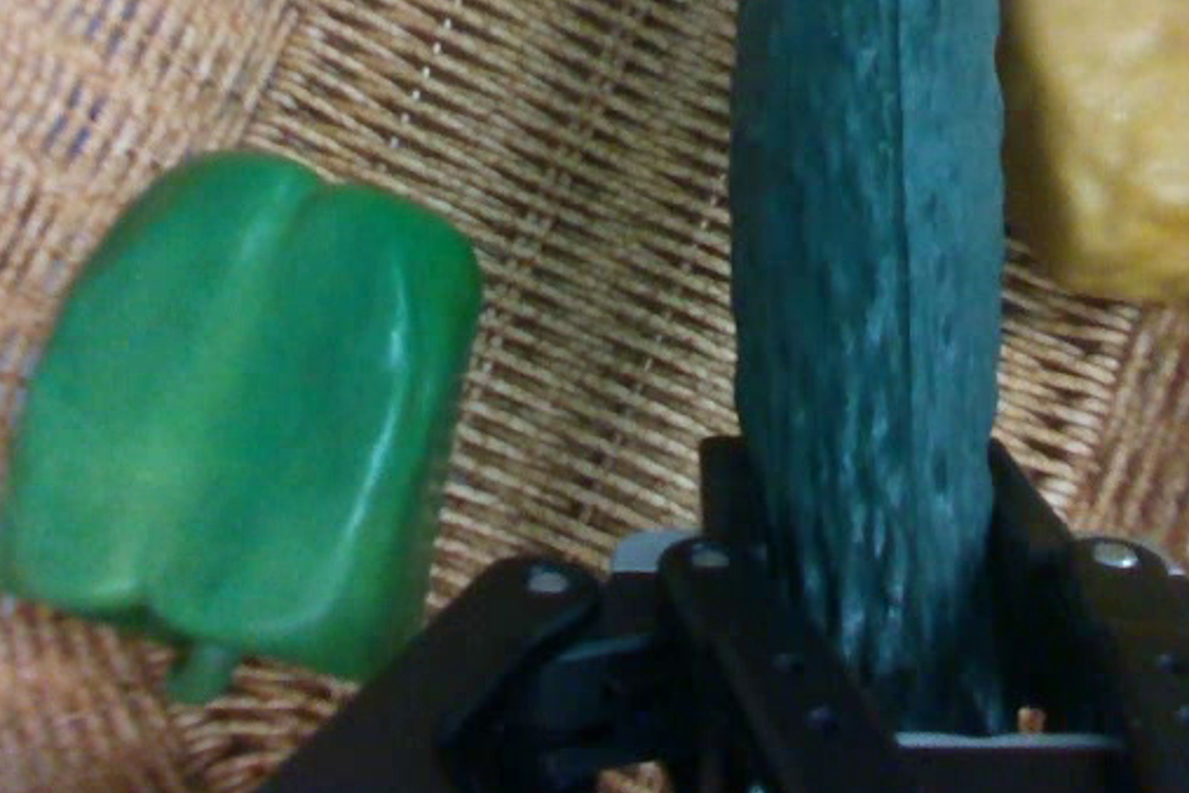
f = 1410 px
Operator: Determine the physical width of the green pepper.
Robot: Around 6.1 centimetres
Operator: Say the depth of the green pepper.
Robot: Around 20.4 centimetres
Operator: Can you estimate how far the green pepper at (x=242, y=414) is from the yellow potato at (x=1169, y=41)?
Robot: Around 15.4 centimetres
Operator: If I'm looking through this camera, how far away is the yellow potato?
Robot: Around 22.7 centimetres
